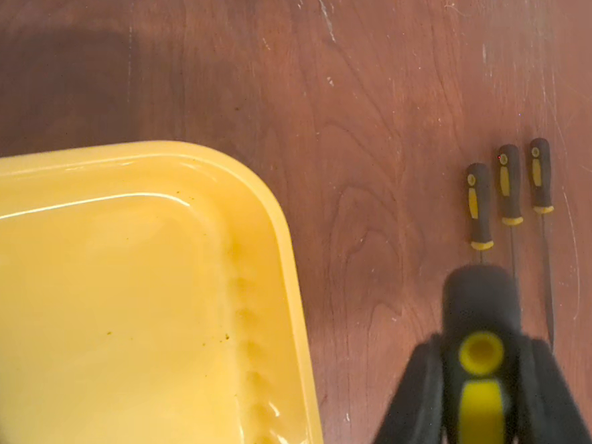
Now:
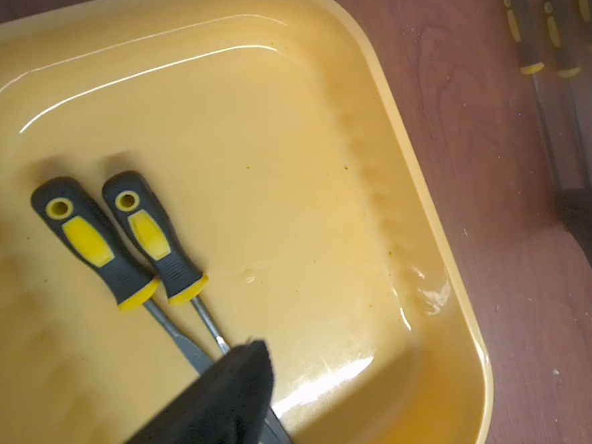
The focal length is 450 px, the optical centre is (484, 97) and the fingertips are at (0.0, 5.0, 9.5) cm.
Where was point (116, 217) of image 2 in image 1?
out of view
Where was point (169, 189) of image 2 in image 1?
out of view
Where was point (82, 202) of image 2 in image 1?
out of view
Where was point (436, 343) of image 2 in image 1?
out of view
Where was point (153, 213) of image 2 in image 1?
out of view
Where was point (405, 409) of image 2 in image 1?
out of view
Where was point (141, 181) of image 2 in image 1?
out of view
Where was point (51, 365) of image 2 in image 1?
out of view
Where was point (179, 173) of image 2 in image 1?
[15, 336]
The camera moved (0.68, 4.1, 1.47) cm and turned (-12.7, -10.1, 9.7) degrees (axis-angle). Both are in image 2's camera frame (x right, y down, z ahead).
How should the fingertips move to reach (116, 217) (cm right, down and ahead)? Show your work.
In image 1: out of view, so can't triangulate
Depth by eye ≈ 20.1 cm
Right of the camera ≈ -16.5 cm
Down from the camera ≈ 5.0 cm
From the fingertips = (right, down, depth) - fingertips = (-16.5, 5.0, 20.1) - (0.0, 5.0, 9.5) = (-16.5, 0.0, 10.6) cm
Between the fingers? no
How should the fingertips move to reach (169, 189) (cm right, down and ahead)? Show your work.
In image 1: out of view, so can't triangulate
Depth by eye ≈ 21.9 cm
Right of the camera ≈ -15.3 cm
Down from the camera ≈ 4.2 cm
From the fingertips = (right, down, depth) - fingertips = (-15.3, 4.2, 21.9) - (0.0, 5.0, 9.5) = (-15.3, -0.8, 12.4) cm
Between the fingers? no
